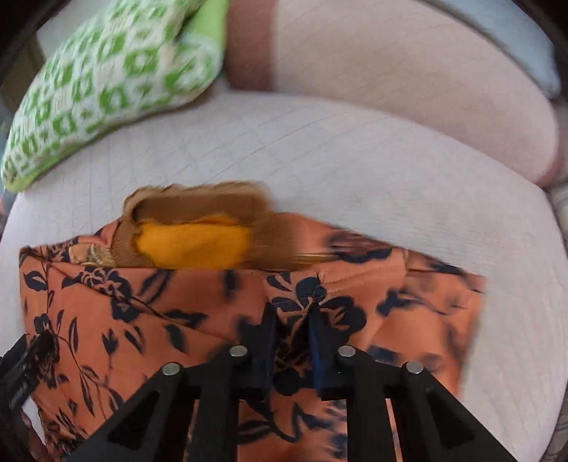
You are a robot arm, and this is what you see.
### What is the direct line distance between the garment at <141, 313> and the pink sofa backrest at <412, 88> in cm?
approx 41.1 centimeters

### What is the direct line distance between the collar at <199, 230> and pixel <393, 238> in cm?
approx 15.3 centimeters

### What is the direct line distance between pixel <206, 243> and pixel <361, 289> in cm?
approx 10.8 centimeters

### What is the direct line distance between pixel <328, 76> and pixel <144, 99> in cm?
approx 24.8 centimeters

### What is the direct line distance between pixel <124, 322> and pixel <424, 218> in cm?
approx 26.1 centimeters

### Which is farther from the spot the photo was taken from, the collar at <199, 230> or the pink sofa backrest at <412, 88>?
It would be the pink sofa backrest.

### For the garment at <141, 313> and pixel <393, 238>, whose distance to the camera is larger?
Pixel <393, 238> is further away.

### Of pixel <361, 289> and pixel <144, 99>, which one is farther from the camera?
It's pixel <144, 99>.

